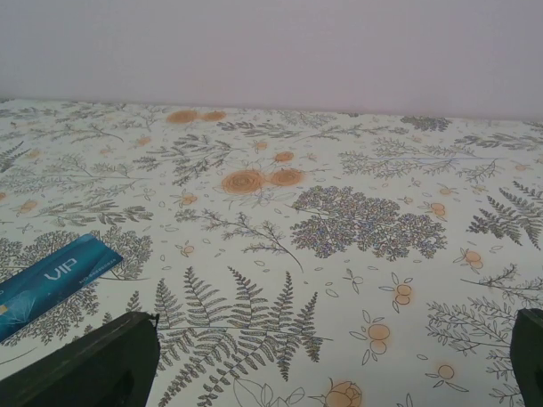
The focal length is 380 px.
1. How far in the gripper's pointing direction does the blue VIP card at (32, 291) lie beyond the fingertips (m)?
About 0.130 meters.
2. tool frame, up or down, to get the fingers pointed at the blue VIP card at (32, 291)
Down.
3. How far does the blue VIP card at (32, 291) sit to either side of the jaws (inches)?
8.3 inches to the left.
